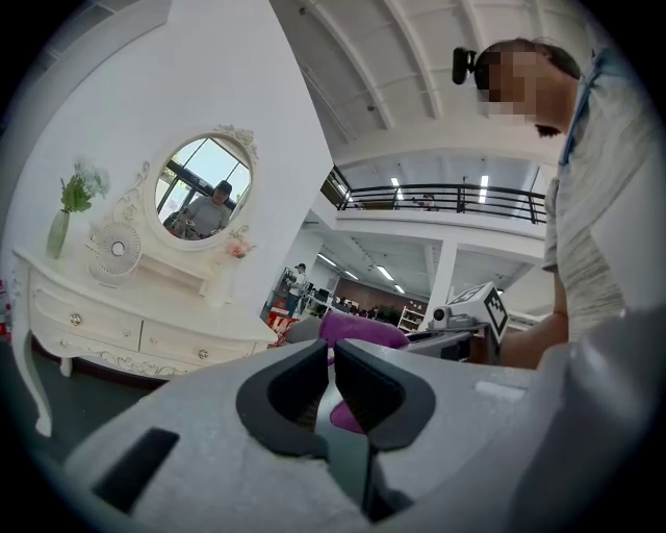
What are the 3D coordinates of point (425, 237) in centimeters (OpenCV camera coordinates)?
(146.0, -41.9, 224.1)

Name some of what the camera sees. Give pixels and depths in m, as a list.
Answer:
- cloth [358,331]: 0.135 m

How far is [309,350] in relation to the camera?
0.09 metres

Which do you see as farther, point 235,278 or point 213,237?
point 235,278

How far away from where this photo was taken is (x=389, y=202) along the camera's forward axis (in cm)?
310.2

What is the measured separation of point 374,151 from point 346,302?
460.0 cm

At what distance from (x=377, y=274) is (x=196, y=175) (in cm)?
479.8

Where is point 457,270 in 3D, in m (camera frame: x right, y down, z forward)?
(2.730, 0.122, 2.899)

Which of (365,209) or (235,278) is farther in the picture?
(365,209)

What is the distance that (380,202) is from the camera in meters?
3.21

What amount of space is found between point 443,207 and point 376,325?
3059 millimetres

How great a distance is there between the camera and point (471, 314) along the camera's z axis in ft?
0.51

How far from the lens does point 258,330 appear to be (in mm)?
594

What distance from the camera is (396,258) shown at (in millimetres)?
3916

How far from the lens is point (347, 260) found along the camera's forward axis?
191.07 inches

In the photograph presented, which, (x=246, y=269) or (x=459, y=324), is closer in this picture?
(x=459, y=324)

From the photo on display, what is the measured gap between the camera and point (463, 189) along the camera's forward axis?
231.0 cm

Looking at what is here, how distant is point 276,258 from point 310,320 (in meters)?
0.55
